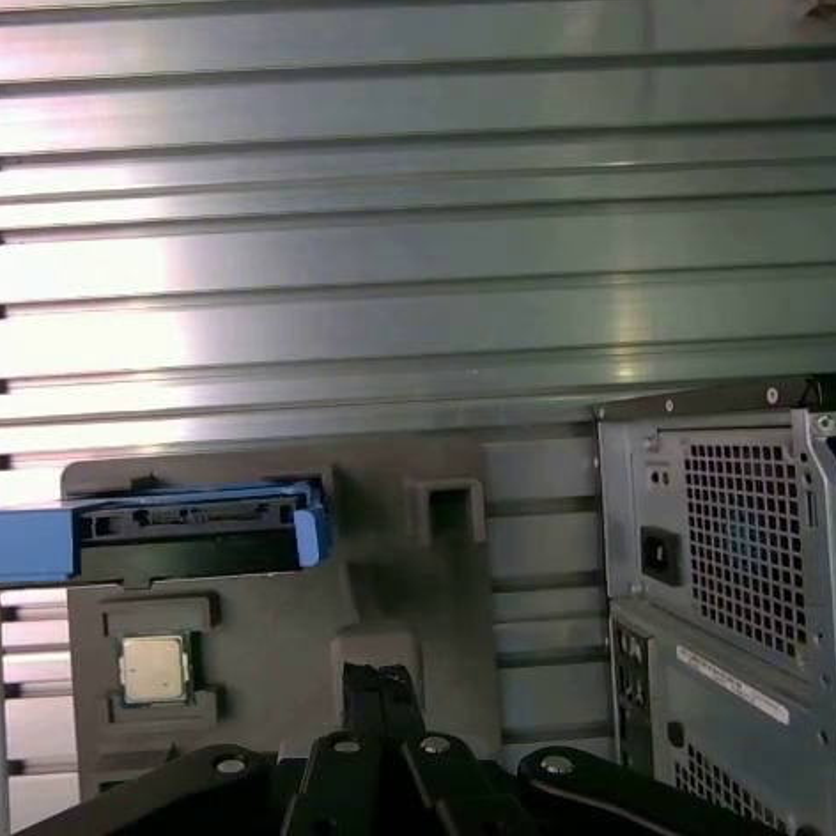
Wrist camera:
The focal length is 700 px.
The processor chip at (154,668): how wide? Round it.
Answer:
The width across the processor chip at (154,668) works out to 3 centimeters.
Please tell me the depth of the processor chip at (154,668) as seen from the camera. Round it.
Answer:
Measured from the camera, the processor chip at (154,668) is 35 centimeters away.
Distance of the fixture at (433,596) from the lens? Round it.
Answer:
Measured from the camera, the fixture at (433,596) is 36 centimeters away.
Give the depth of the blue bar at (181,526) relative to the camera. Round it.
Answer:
The distance from the camera to the blue bar at (181,526) is 21 centimeters.
